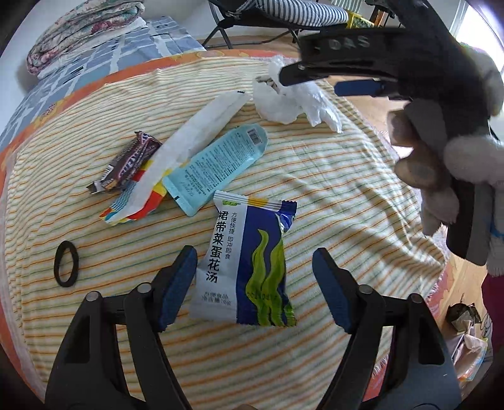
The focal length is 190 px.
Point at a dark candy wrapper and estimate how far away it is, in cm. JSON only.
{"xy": [127, 166], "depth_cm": 14.3}
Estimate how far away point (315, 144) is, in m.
0.207
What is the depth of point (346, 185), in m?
0.187
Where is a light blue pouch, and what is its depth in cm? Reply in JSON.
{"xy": [217, 167], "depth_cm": 15.6}
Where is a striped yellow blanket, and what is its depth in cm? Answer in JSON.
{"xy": [330, 196], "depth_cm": 17.6}
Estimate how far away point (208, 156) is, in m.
0.153
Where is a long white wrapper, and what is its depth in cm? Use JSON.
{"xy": [189, 145], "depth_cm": 16.0}
